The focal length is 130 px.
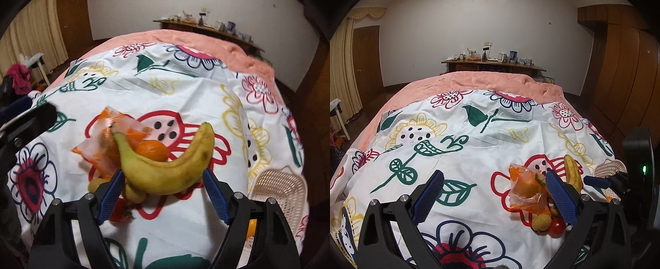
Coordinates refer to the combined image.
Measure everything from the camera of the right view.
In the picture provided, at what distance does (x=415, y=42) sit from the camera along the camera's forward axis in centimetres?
193.6

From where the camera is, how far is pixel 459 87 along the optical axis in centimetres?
87.2

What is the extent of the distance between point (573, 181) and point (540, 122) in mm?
218

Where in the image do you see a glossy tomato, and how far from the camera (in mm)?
[557,226], 129 mm

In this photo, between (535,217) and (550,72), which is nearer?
(535,217)

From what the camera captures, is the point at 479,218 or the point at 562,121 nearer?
the point at 479,218

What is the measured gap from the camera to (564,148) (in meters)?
0.278

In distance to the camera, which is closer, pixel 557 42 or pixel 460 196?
pixel 460 196

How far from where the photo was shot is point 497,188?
0.191m

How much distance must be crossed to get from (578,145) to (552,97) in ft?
1.997

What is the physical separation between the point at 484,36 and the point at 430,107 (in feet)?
8.217

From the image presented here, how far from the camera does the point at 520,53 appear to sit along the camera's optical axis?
7.555ft

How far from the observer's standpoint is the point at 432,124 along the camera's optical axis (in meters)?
0.452

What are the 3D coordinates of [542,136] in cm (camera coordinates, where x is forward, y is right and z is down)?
(31.5, 12.8, 0.1)

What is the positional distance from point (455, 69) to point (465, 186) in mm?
2554

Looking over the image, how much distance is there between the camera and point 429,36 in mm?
1920

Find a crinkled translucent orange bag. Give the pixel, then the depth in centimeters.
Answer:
(523, 192), 16.6 centimeters

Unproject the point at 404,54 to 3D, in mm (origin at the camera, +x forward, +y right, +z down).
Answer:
(2066, -2212, -2026)

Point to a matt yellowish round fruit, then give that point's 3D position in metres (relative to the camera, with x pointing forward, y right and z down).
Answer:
[541,222], at (0.135, 0.065, 0.119)

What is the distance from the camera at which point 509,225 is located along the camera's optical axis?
0.463ft
